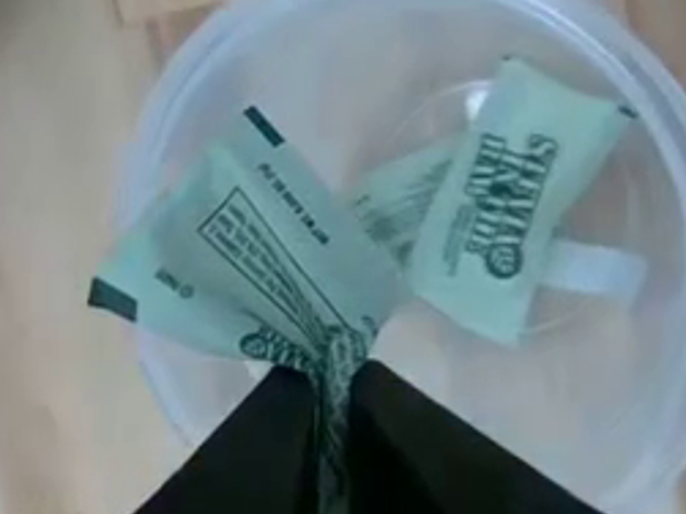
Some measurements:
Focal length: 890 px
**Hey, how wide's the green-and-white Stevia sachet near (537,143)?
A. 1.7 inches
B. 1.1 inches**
B.

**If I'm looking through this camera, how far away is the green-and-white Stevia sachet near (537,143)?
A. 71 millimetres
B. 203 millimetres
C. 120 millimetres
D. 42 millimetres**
B.

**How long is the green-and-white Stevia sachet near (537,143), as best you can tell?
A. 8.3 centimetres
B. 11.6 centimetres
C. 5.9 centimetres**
C.

